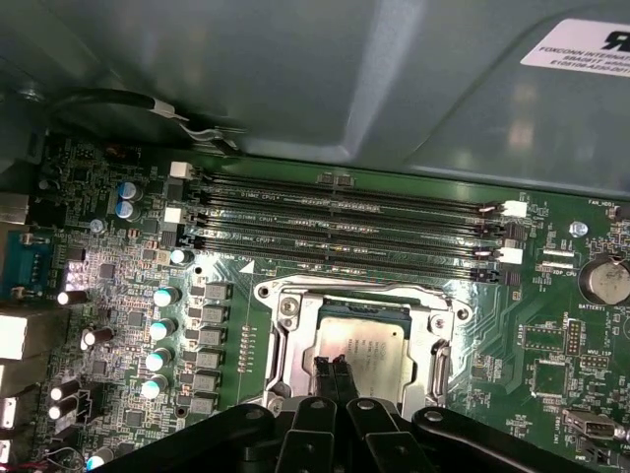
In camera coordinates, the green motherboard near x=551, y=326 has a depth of 0.186 meters.
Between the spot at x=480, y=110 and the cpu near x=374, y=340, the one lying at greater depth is the cpu near x=374, y=340.
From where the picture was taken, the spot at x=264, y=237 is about 0.186 meters away.
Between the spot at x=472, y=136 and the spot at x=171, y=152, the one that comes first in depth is the spot at x=472, y=136.
